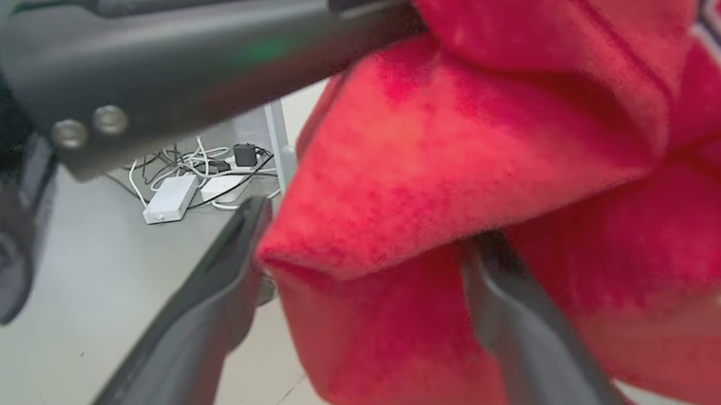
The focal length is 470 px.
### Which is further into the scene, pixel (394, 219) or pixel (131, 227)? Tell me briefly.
My answer is pixel (131, 227).

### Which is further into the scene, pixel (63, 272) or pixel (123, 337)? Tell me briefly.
My answer is pixel (63, 272).

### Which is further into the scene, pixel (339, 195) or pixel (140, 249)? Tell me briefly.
My answer is pixel (140, 249).

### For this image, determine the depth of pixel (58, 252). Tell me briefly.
Depth: 1126 mm.

